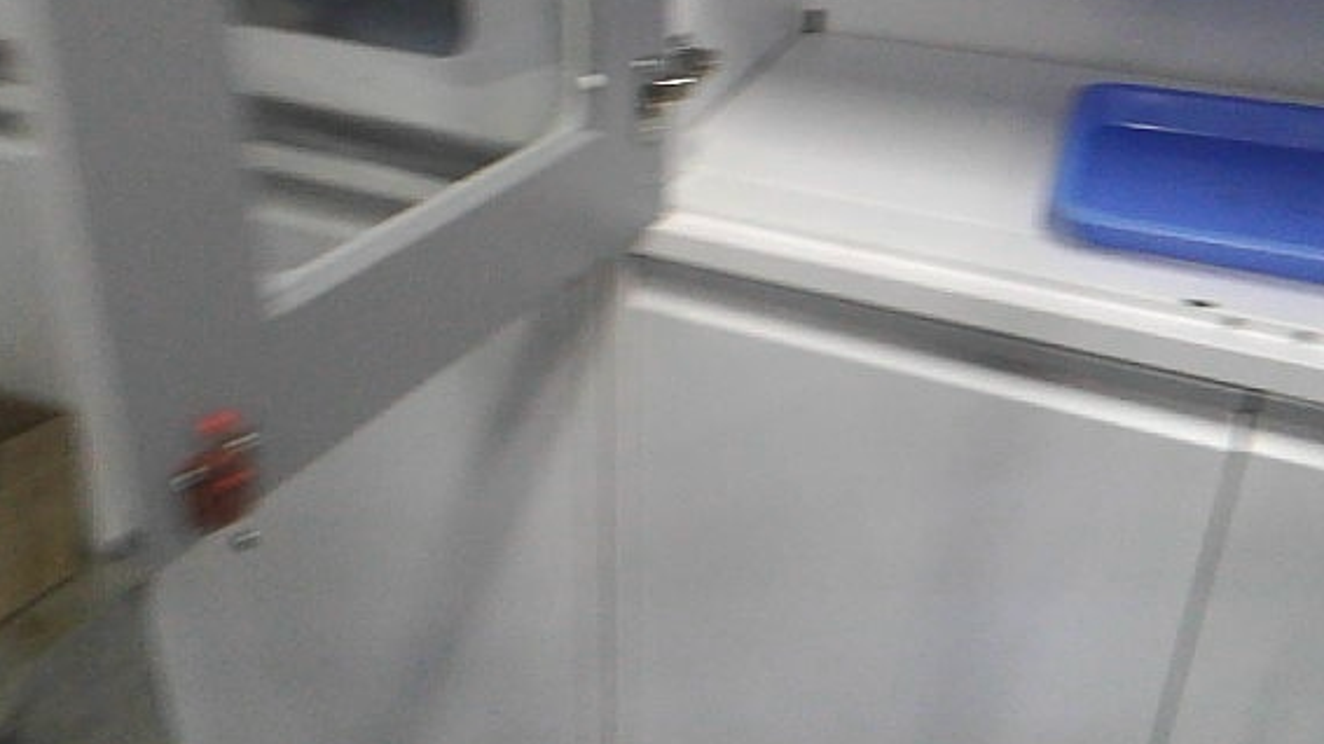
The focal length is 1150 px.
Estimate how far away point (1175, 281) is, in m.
0.753
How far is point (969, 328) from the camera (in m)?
0.800
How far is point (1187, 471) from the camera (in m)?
0.763
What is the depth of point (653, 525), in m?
1.018
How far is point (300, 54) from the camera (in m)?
0.505
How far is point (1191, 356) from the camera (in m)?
0.731
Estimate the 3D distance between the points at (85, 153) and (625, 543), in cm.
68.1
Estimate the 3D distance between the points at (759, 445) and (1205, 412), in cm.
33.5
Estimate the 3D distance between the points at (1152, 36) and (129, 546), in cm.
120.6
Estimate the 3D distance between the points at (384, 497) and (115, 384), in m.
0.377
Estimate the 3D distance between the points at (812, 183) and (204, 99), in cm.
50.6
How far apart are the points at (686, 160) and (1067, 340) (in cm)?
28.2
